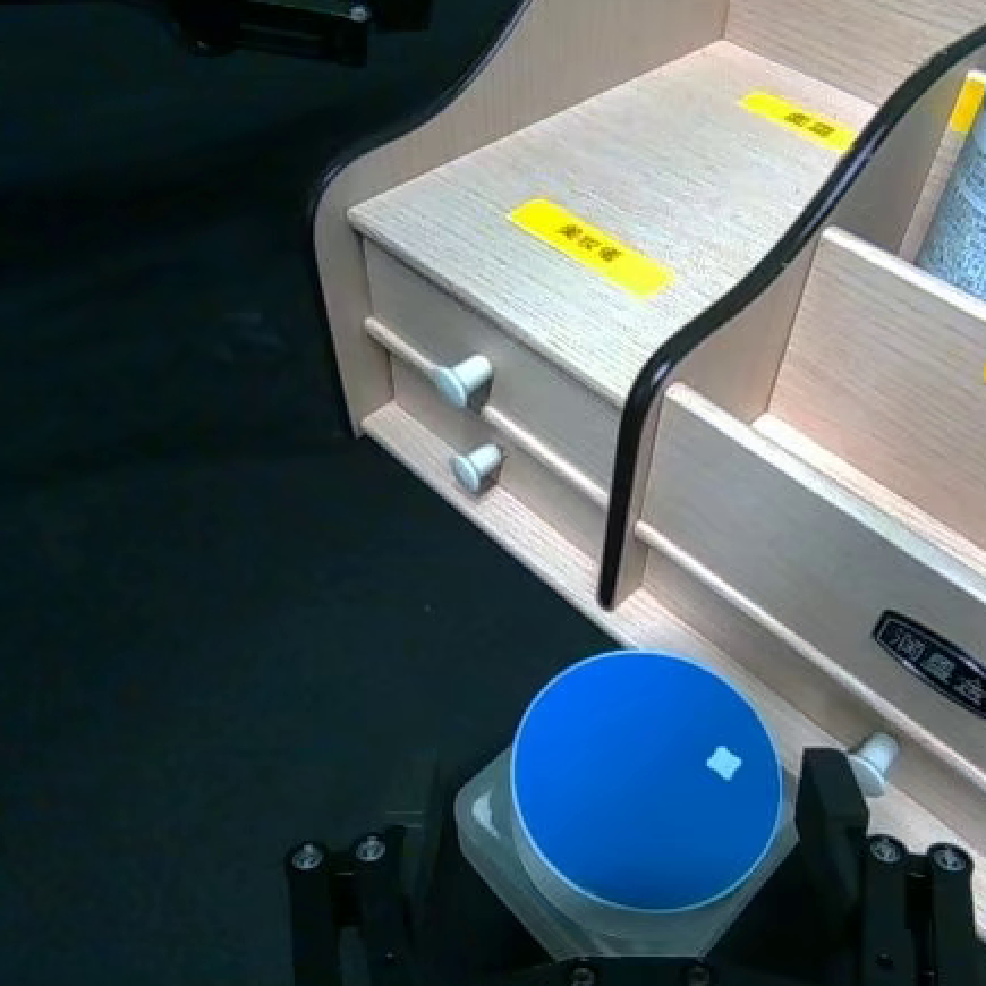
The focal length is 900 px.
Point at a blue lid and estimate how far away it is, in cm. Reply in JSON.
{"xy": [642, 765], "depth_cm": 17.5}
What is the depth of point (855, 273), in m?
0.21
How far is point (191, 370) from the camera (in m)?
0.32
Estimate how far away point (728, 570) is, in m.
0.21
